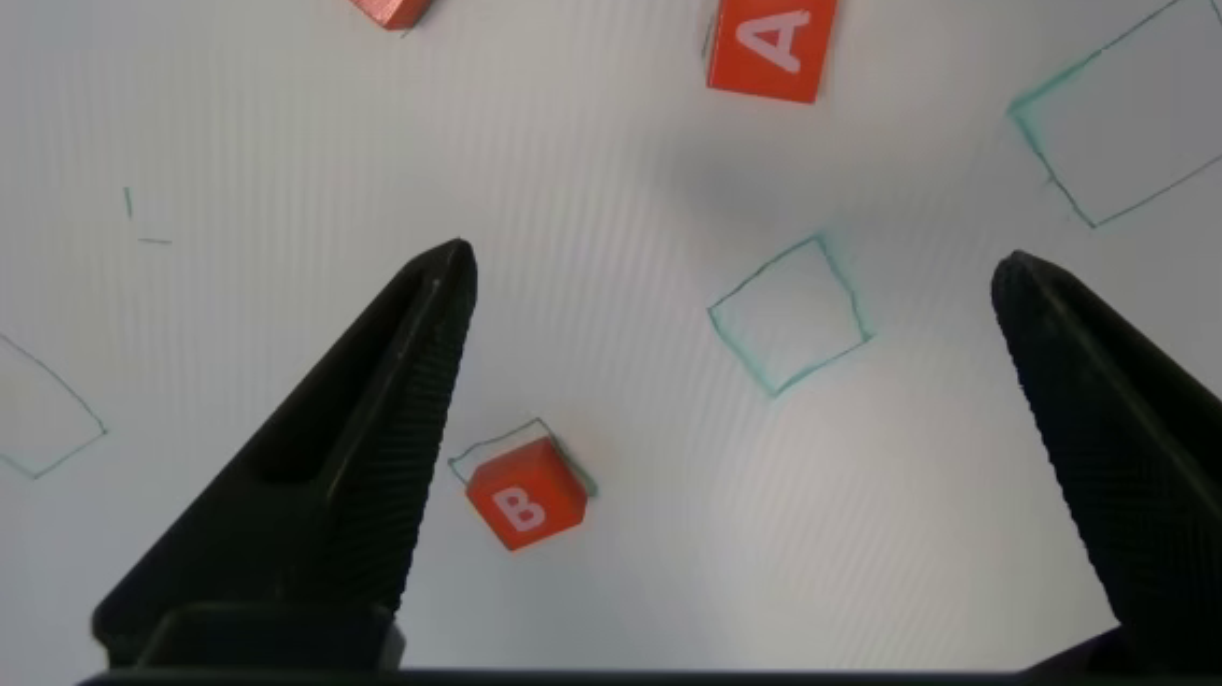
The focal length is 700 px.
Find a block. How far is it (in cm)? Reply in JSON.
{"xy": [775, 35], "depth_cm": 17.7}
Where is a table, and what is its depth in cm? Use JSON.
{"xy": [646, 168], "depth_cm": 20.7}
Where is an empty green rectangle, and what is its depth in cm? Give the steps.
Position in the image: (792, 315)
Edge pixels: (734, 350), (849, 282)
Span in pixels = √((849 - 734)² + (350 - 282)²) = 134 px
True span ≈ 4.3 cm
Depth = focal length × true span / span in pixels = 700 × 4.3 / 134 = 22.5 cm
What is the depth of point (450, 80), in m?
0.199
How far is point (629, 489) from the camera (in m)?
0.251
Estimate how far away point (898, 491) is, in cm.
24.8
